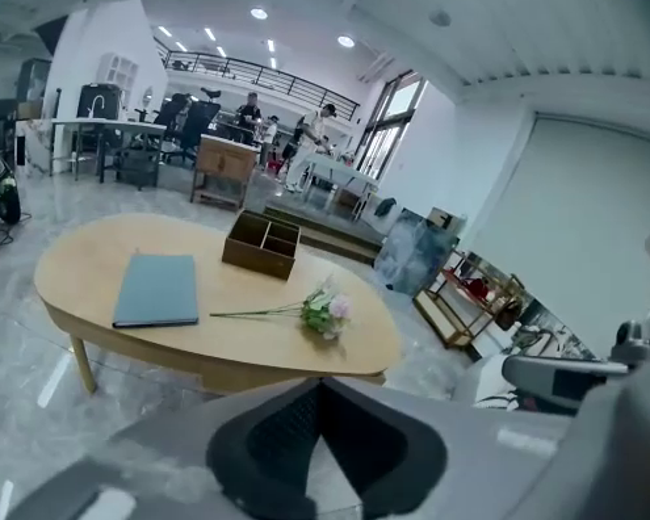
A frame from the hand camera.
The range from the camera to the surface at x=188, y=227 is 0.58 meters.
The camera's distance to the surface at x=334, y=231 comes out to 2.41 meters.
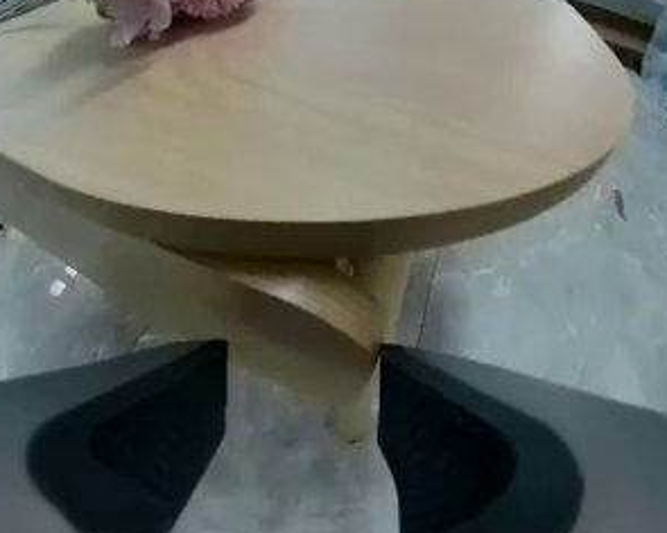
The range from the camera to the surface at x=335, y=427 is 0.44 meters.
The camera's distance to the surface at x=335, y=184 comes out to 0.08 meters.
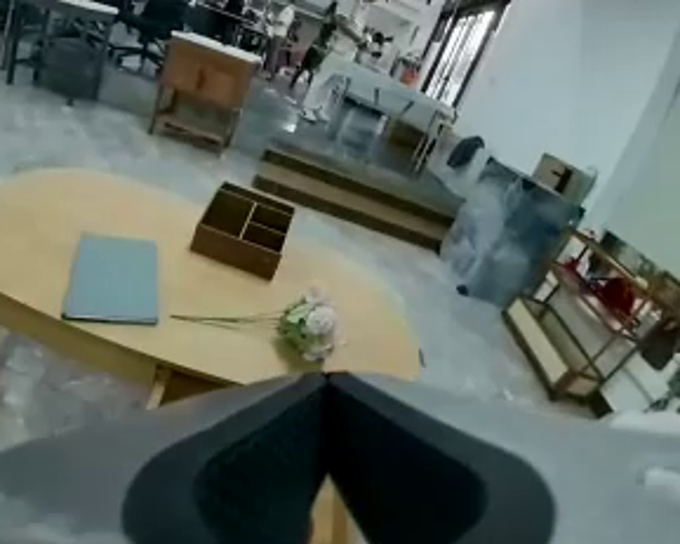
The range from the camera to the surface at x=570, y=12 is 2.13 meters.
The camera's distance to the surface at x=45, y=163 comes out to 1.40 meters.
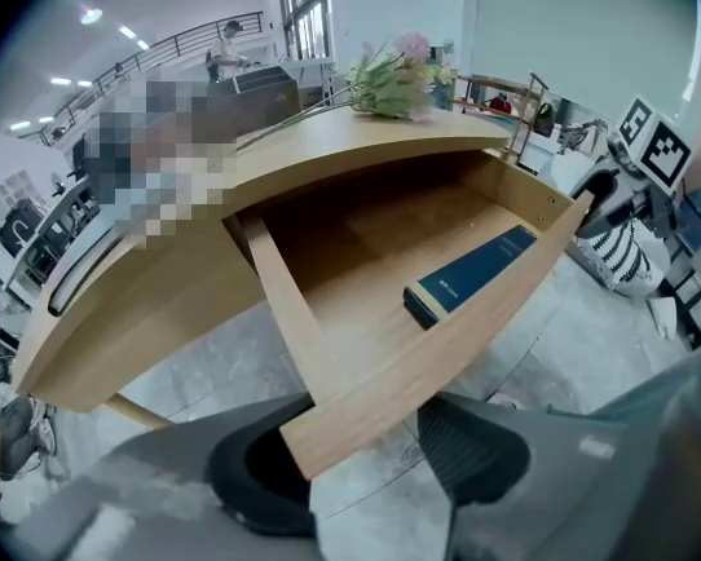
The range from the camera to the surface at x=250, y=319 is 0.55 meters.
The camera's distance to the surface at x=408, y=317 comes out to 0.13 meters.
